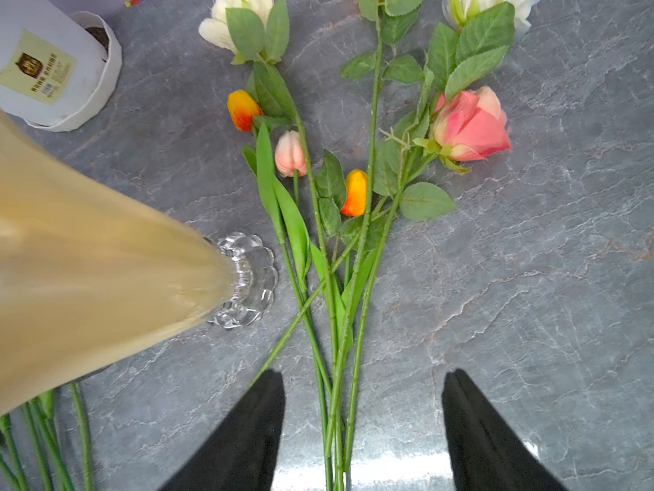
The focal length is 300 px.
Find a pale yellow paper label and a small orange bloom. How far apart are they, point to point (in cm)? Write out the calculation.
Pale yellow paper label: pixel (37, 73), depth ~ 33.4 cm
Small orange bloom: pixel (242, 106), depth ~ 31.2 cm
Gap in the image plane ~ 24.5 cm
Depth gap = 33.4 - 31.2 = 2.2 cm
Total distance = sqrt(gap in the image plane**2 + depth gap**2) = sqrt(24.5**2 + 2.2**2) = 24.6 cm
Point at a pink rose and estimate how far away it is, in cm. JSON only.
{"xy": [470, 122], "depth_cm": 23.3}
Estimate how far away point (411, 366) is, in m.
0.26
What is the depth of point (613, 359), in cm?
22.5
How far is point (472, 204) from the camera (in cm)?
27.0
